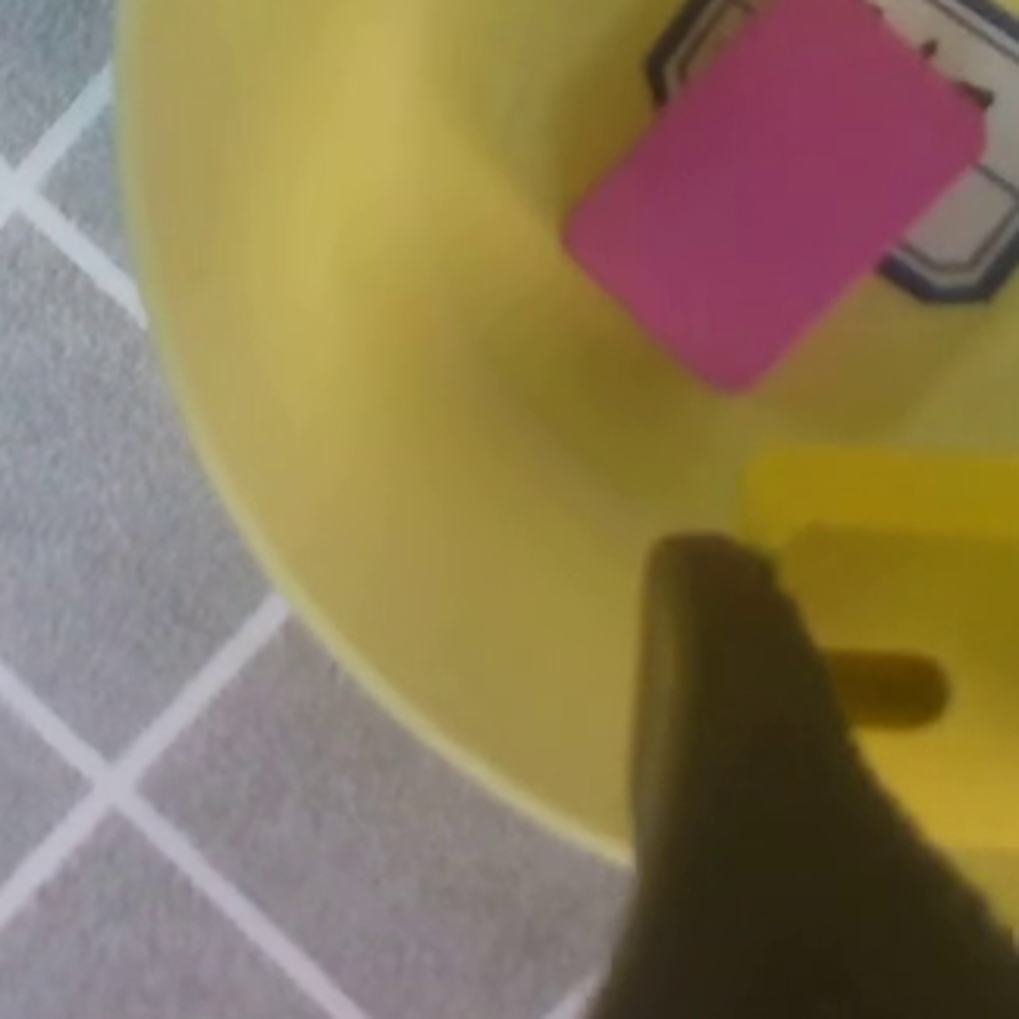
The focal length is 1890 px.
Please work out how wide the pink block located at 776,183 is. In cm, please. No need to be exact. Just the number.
2
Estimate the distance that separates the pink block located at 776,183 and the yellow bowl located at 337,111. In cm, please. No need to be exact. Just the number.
4
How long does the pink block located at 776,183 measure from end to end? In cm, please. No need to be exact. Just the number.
3
